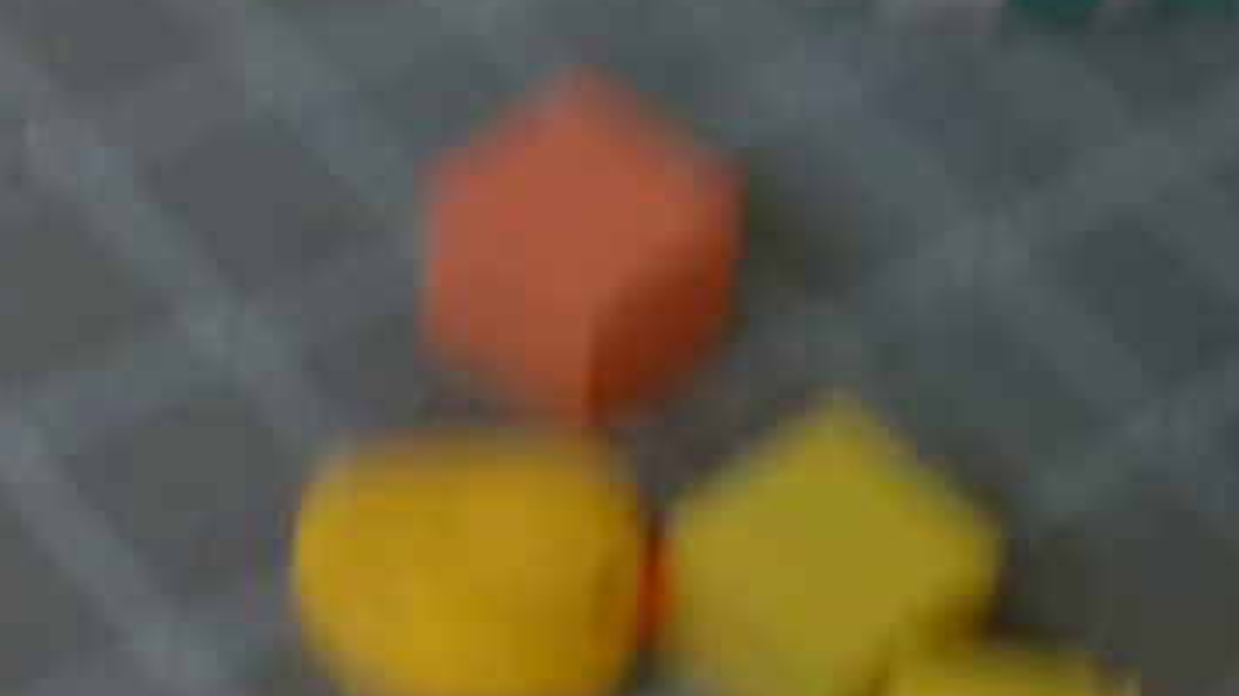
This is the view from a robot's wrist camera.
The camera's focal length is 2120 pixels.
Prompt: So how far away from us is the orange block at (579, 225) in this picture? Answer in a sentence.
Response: In camera coordinates, the orange block at (579, 225) has a depth of 31.9 cm.

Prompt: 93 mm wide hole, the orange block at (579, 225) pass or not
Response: yes

